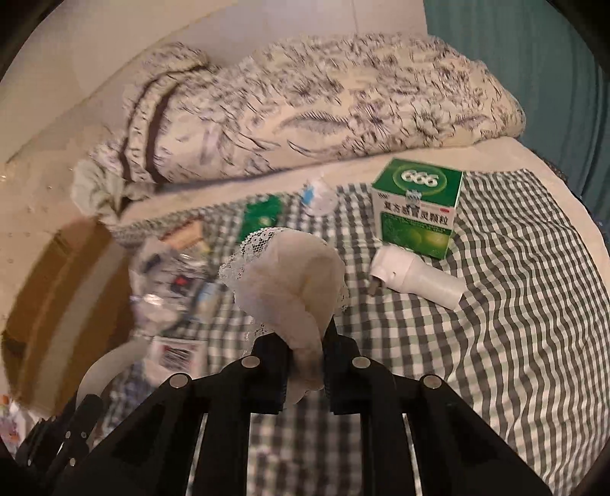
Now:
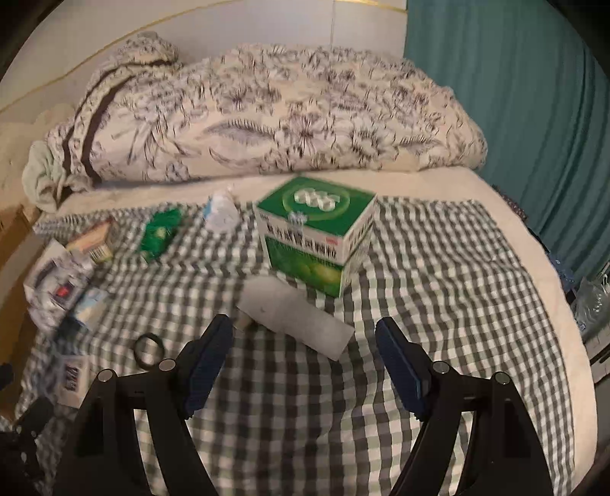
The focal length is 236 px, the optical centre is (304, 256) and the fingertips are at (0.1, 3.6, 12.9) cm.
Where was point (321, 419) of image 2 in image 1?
[452, 357]
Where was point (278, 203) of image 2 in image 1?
[392, 183]
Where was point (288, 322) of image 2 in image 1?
[414, 282]
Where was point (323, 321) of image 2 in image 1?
[443, 279]
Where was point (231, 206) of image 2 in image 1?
[330, 190]
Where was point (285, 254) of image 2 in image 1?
[399, 226]
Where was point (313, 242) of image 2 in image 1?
[428, 213]
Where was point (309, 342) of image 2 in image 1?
[432, 297]
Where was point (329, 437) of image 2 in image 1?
[456, 375]
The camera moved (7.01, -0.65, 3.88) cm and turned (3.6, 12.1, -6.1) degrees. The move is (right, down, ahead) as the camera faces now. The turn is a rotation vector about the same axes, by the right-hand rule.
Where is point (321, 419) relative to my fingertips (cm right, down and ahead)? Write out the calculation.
In image 1: (452, 357)
Lens distortion: too large to triangulate
Depth: about 14.1 cm
Right of the camera: about 1.2 cm
Down from the camera: about 11.9 cm
Offset = (right, down, depth) - fingertips = (1.2, 11.9, 14.1) - (0.1, 3.6, 12.9) = (1.1, 8.3, 1.2) cm
Would closing now pinch that exact spot? no
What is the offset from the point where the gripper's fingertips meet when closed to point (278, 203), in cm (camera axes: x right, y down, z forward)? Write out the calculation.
In image 1: (392, 183)
Lens distortion: too large to triangulate
Depth: about 20.2 cm
Right of the camera = (x - centre x) * depth / focal length = (278 - 304) * 20.2 / 236 = -2.2 cm
Down from the camera = (y - centre y) * depth / focal length = (203 - 256) * 20.2 / 236 = -4.5 cm
Offset = (right, down, depth) - fingertips = (-2.2, -4.5, 20.2) - (0.1, 3.6, 12.9) = (-2.3, -8.1, 7.3) cm
Would closing now pinch that exact spot? no
